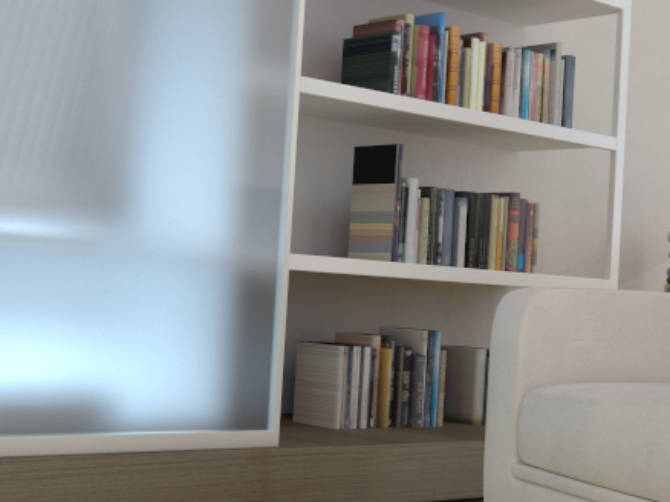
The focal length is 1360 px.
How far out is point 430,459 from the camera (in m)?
3.51

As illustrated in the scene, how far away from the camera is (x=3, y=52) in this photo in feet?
8.93

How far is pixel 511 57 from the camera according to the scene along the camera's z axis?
4.15 m

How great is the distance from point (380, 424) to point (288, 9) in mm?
1261

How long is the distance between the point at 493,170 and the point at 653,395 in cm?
233

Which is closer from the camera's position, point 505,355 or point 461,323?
point 505,355

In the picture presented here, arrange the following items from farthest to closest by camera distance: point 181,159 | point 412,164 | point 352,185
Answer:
point 412,164, point 352,185, point 181,159

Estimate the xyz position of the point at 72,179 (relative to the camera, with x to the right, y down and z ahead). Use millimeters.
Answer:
(-550, -149, 2832)

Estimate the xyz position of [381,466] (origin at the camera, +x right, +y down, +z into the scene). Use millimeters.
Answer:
(116, 536, 3399)

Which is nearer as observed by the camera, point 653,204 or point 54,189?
point 54,189

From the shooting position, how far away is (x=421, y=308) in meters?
4.49

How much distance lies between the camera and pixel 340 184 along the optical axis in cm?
424

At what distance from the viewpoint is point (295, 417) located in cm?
385

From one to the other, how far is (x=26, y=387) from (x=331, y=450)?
83 cm

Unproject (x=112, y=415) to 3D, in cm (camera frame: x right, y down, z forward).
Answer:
(-48, 35, 291)

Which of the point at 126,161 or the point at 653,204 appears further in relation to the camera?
the point at 653,204

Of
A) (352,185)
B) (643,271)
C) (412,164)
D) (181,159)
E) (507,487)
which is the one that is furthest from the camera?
(643,271)

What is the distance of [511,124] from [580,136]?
1.08 feet

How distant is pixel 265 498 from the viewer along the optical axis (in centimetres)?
315

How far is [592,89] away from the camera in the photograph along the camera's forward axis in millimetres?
5074

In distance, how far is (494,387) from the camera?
287cm

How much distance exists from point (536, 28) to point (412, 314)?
1.17 m

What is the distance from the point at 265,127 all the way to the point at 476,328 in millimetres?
1722
